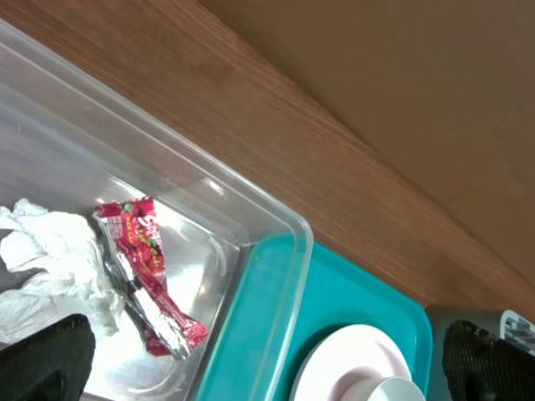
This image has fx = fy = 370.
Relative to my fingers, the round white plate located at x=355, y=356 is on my right.
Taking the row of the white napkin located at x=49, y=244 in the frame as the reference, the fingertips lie below it.
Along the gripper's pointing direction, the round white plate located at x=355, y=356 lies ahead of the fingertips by 9.1 inches.
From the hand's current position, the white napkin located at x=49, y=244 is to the left.
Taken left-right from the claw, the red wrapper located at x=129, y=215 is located 4.4 inches left.
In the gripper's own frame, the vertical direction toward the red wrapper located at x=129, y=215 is down.
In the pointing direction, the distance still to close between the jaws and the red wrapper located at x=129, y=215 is 7.5 inches.
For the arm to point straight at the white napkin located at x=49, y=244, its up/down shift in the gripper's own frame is 2.8 inches down.
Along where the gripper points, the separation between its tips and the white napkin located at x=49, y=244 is 6.2 inches.
